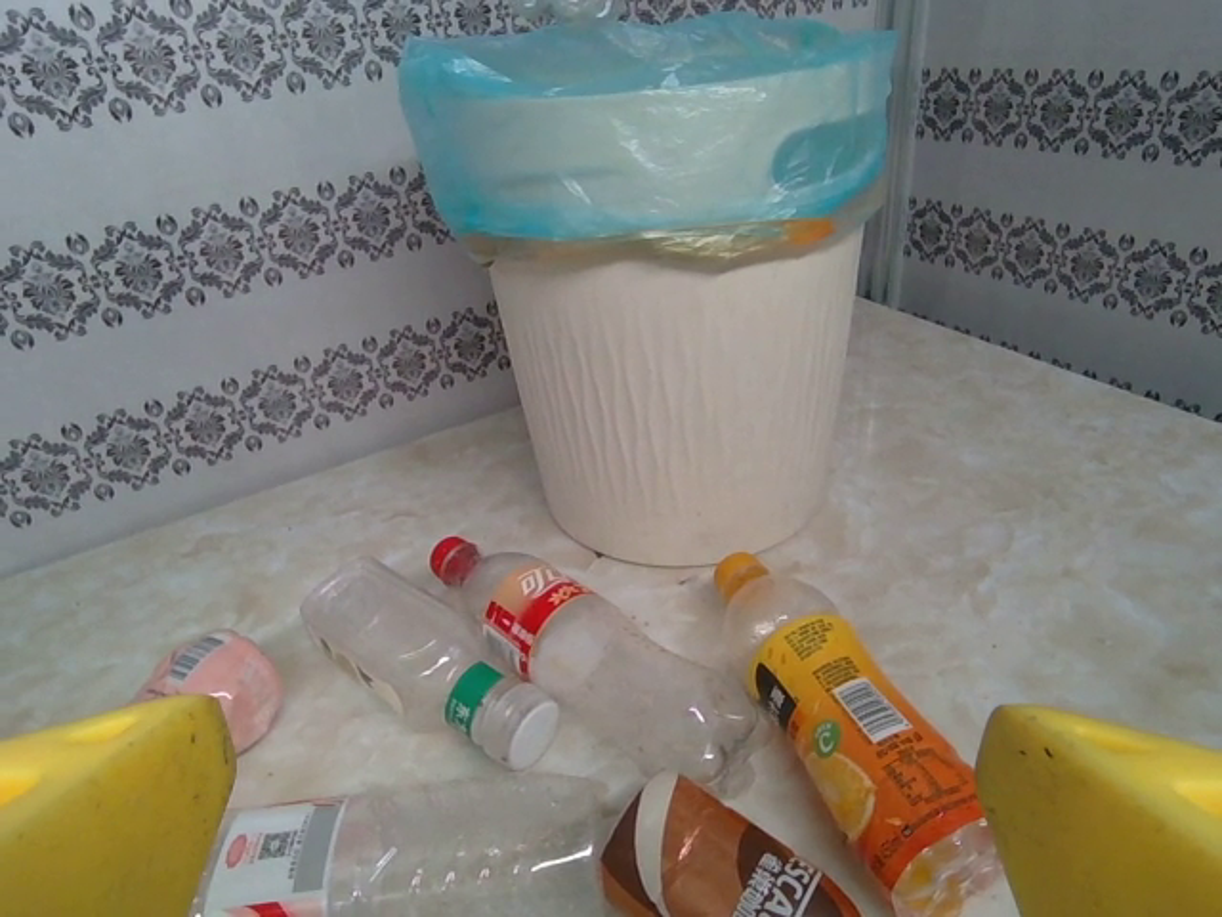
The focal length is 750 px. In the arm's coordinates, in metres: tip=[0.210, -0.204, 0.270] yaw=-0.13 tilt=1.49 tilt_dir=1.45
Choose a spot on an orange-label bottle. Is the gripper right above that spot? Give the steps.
Orange-label bottle: at (892, 782)
Where the gripper would land: below the image
Gap right in the image: about 0.100 m
Gap up in the image: about 0.129 m
Image right, in the arm's axes = (cos(yaw), sin(yaw)) = (cos(-0.13), sin(-0.13)) = (0.992, -0.130)
Image up, in the arm's axes = (-sin(yaw), cos(yaw)) = (0.130, 0.992)
Move = gap right * image right + gap up * image up = 0.100 * (0.992, -0.130) + 0.129 * (0.130, 0.992) = (0.116, 0.115) m
Goal = tip + move = (0.210, -0.204) + (0.116, 0.115) = (0.326, -0.089) m
Length of the move = sqrt(0.116^2 + 0.115^2) = 0.163 m
Lined up (within 0.02 m)? 0.163 >= 0.02, so no
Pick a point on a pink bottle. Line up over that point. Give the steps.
Pink bottle: at (218, 663)
Where the gripper would land: below the image
Gap right in the image: about -0.219 m
Gap up in the image: about 0.219 m
Image right, in the arm's axes = (cos(yaw), sin(yaw)) = (cos(-0.13), sin(-0.13)) = (0.992, -0.130)
Image up, in the arm's axes = (-sin(yaw), cos(yaw)) = (0.130, 0.992)
Move = gap right * image right + gap up * image up = -0.219 * (0.992, -0.130) + 0.219 * (0.130, 0.992) = (-0.189, 0.246) m
Goal = tip + move = (0.210, -0.204) + (-0.189, 0.246) = (0.021, 0.042) m
Length of the move = sqrt((-0.189)^2 + 0.246^2) = 0.310 m
Lined up before the move (within 0.02 m)? 0.310 >= 0.02, so no
